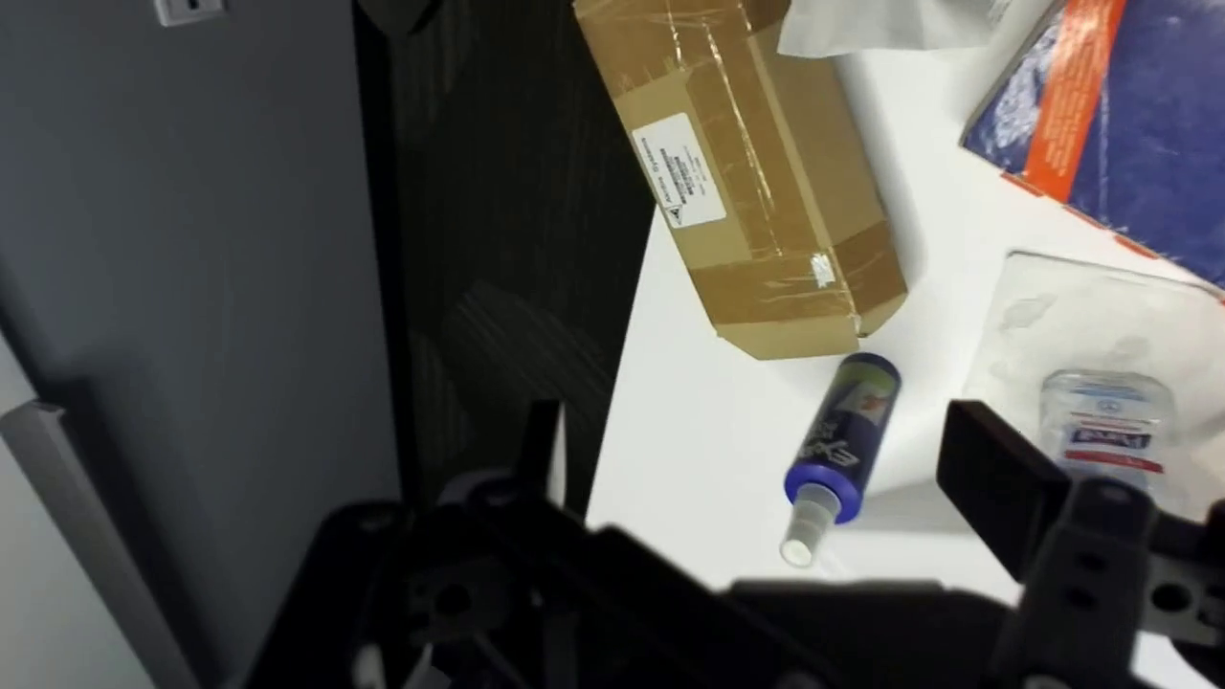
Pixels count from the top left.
How wide does the spray bottle located at (847, 434) measure, in m? Answer: 0.048 metres
Given the spray bottle located at (847, 434) and the desk located at (670, 459), return the one closer to the camera. Answer: the spray bottle
